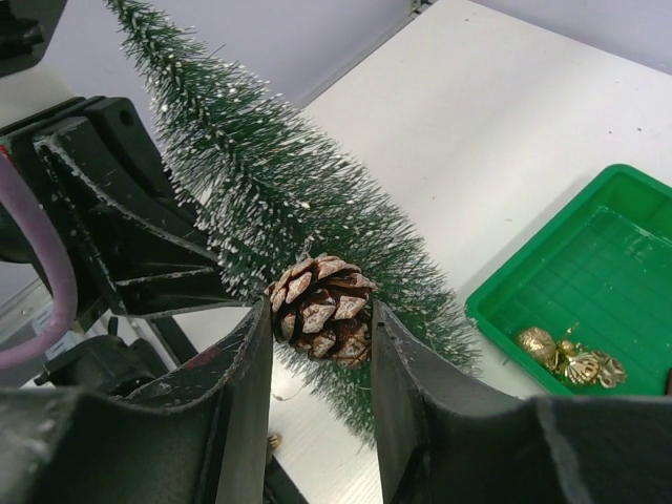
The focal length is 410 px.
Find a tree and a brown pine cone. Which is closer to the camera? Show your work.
Tree: at (278, 189), depth: about 16.7 cm
Brown pine cone: at (320, 294), depth: about 13.5 cm
Comparison: 13.5 < 16.7
Answer: brown pine cone
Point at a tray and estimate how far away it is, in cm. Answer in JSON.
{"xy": [595, 268], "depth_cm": 45.2}
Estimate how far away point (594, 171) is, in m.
0.51
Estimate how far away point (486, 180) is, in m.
0.54
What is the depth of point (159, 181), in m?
0.20
